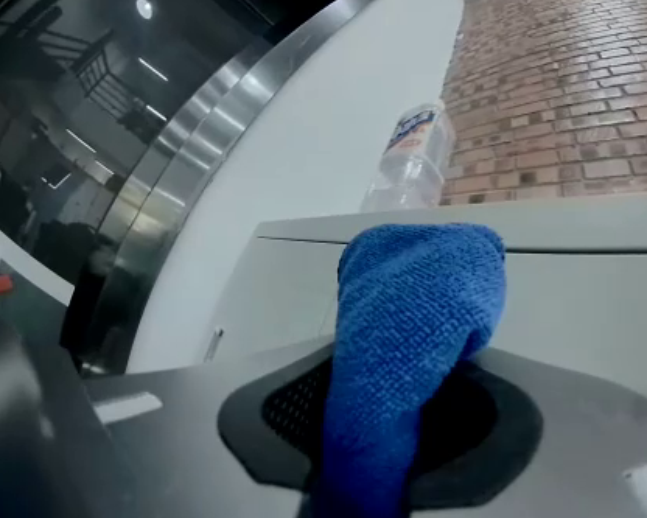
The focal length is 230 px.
which one closer to camera, the blue cloth at <406, 322> or the spot at <524, 215>?
Answer:
blue cloth at <406, 322>
From the camera, how far is the spot at <243, 133> in m? A rough figure will do. Leave out the unit.
Answer:
0.43
Compute the depth of the spot at <584, 297> in camera coordinates. I need it in m. A rough figure will do. Leave out the unit.
Answer:
0.06
For the spot at <490, 119> and the spot at <328, 307>, how much farther from the camera is the first in m? A rough figure will do. Leave out the unit.
Answer:
0.41
dist the blue cloth at <406, 322> to the spot at <490, 119> in m? A rough figure will do. Leave out the unit.
Answer:
0.93
